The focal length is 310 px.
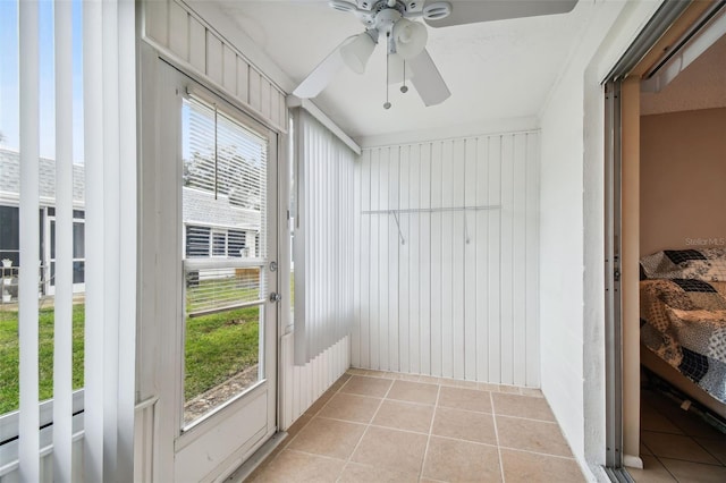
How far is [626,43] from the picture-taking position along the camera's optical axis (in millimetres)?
1379

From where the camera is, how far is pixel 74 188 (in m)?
1.02

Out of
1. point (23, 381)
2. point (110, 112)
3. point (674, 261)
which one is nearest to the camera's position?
point (23, 381)

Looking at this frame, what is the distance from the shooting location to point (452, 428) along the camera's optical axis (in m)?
2.17

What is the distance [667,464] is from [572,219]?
4.57ft

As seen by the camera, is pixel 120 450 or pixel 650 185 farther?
pixel 650 185

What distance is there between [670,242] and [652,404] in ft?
4.05

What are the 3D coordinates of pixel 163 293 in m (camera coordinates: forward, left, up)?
(1.32, 0.85, -0.22)

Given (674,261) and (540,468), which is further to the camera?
(674,261)

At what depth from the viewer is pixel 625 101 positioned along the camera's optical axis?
1.63 m

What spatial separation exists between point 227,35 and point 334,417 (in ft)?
8.32

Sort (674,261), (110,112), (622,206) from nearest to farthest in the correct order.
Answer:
(110,112), (622,206), (674,261)

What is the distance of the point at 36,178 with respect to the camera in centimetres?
90

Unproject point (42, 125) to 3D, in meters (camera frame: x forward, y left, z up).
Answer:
(0.94, 0.97, 0.35)

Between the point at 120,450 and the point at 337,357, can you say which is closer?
the point at 120,450

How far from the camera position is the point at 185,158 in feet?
4.75

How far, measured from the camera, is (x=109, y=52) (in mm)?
1099

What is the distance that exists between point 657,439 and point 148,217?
3.01 meters

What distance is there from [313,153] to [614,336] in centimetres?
221

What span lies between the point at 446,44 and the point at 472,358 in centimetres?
257

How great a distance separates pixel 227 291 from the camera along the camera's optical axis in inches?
66.1

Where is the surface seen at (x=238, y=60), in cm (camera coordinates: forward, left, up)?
(173, 69, 101)

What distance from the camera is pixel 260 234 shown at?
1.94m
